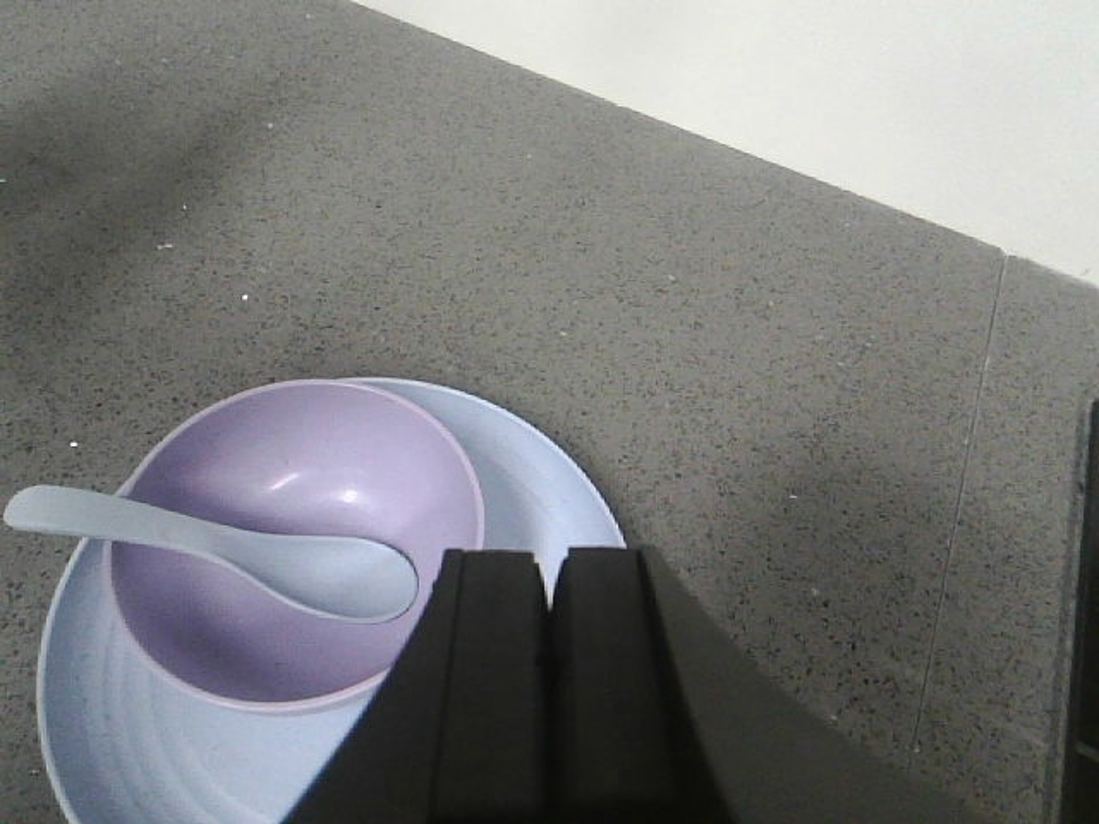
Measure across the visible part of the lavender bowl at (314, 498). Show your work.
True size ≈ 13.1 cm
Endpoints: (176, 683), (393, 395)
Size in pixels = √((393 - 176)² + (683 - 395)²) = 361 px
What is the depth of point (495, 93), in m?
0.601
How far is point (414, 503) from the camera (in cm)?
36.4
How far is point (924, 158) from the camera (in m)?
0.545
